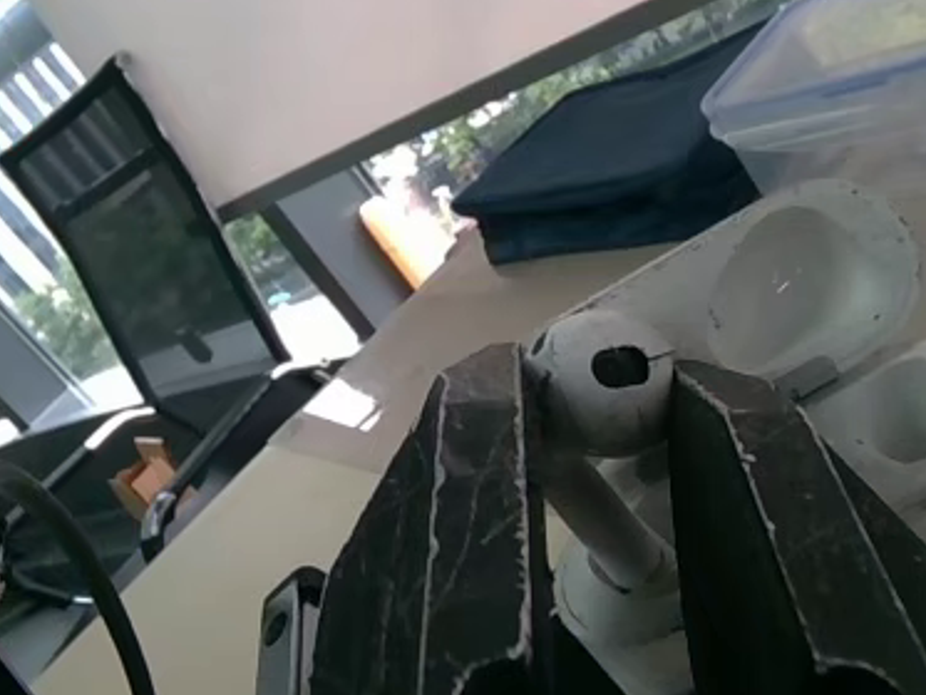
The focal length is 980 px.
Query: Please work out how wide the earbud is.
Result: The width across the earbud works out to 1.2 cm.
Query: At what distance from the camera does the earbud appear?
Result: The earbud has a depth from the camera of 9.6 cm.
